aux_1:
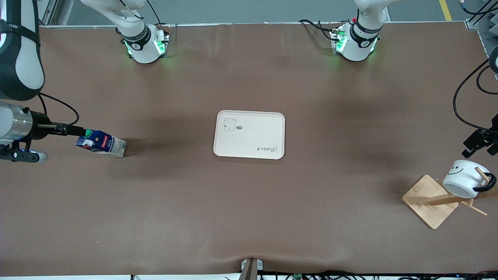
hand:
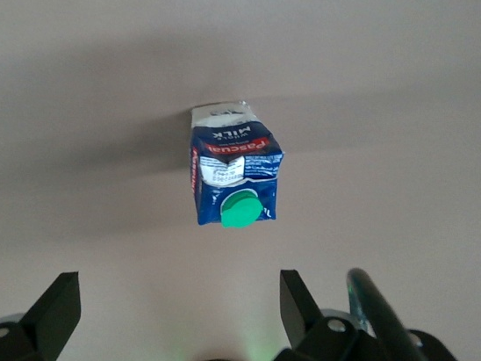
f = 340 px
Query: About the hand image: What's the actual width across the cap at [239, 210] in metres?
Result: 0.032
